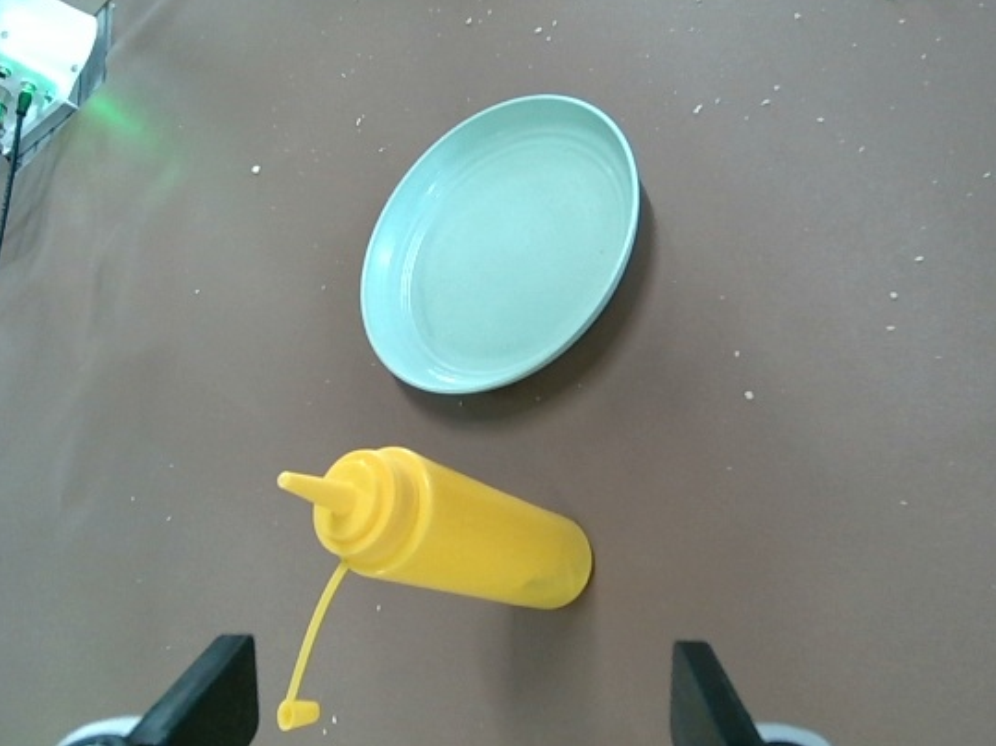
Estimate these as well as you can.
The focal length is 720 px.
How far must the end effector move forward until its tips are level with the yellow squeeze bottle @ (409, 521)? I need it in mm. Approx. 83mm.
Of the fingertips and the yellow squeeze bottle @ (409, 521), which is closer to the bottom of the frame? The fingertips.
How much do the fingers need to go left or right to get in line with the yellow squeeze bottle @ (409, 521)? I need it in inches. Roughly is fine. 1in to the left.
